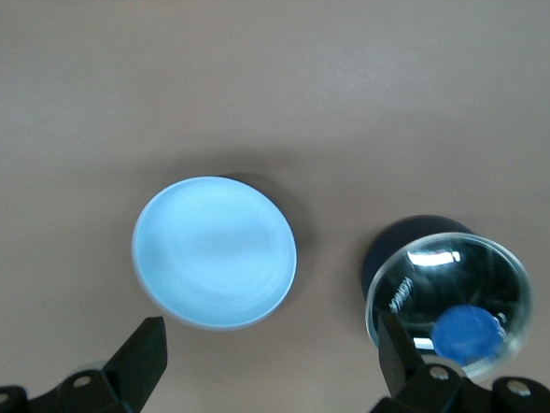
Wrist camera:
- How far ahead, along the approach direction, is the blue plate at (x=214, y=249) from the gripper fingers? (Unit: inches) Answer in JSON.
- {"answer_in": 11.8}
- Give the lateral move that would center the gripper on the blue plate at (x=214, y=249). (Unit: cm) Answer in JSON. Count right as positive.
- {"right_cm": -9.3}
